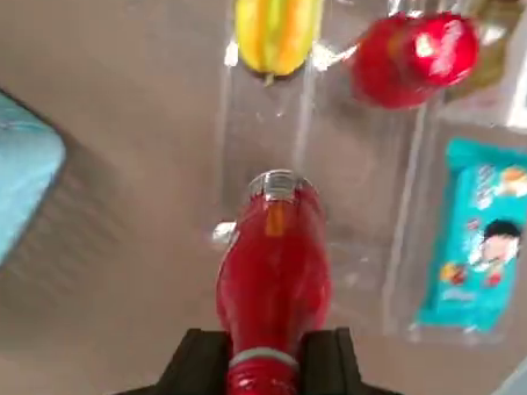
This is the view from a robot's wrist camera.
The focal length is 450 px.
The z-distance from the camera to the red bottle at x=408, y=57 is 7 in.
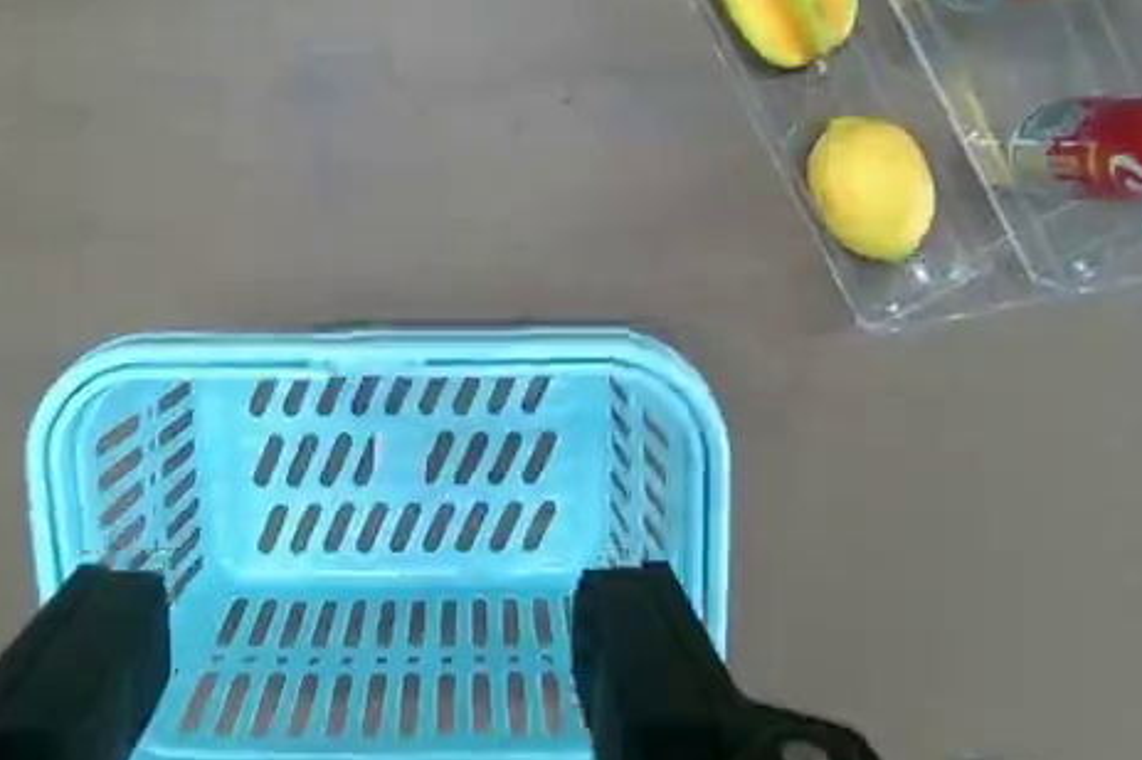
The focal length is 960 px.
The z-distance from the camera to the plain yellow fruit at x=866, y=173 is 21 in.
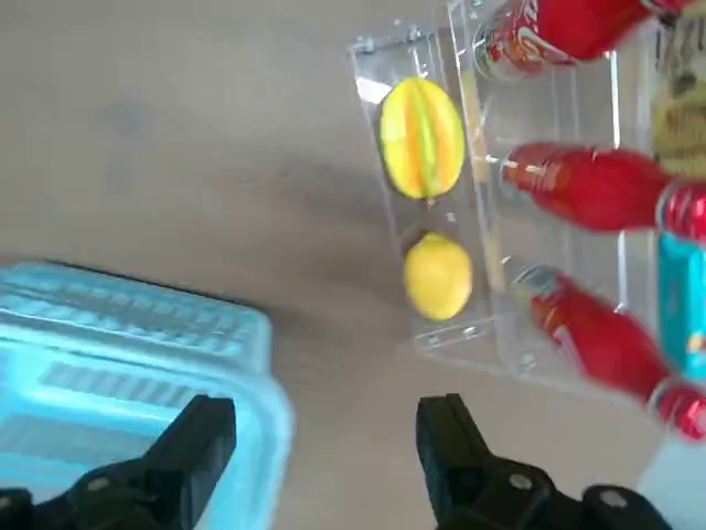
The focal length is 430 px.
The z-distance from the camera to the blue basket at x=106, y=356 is 11 in.
